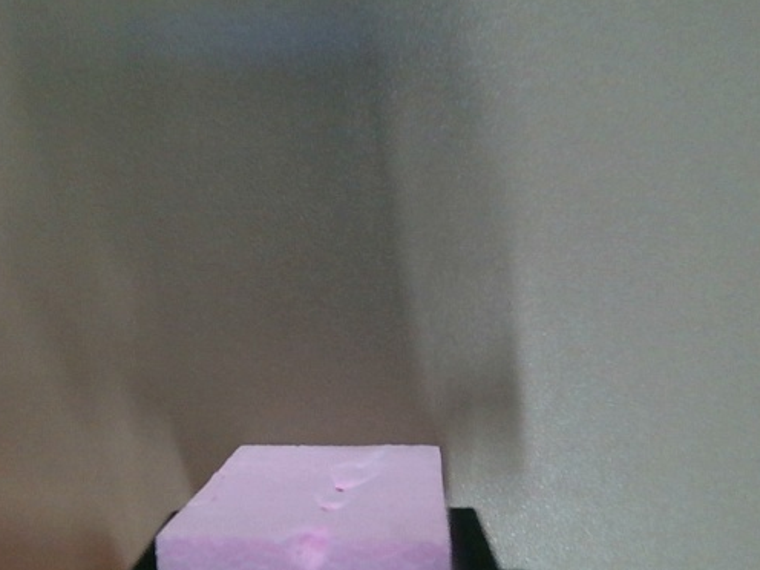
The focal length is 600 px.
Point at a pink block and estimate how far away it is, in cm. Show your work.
Location: (304, 564)
Endpoints: (158, 562), (449, 562)
Apparent size = 449 - 158 = 291 px
Real size ~ 5.7 cm
Depth = focal length * real size / apparent size = 600 * 5.7 / 291 = 11.8 cm
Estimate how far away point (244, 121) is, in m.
0.171
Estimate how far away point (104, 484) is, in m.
0.182
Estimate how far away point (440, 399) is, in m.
0.172
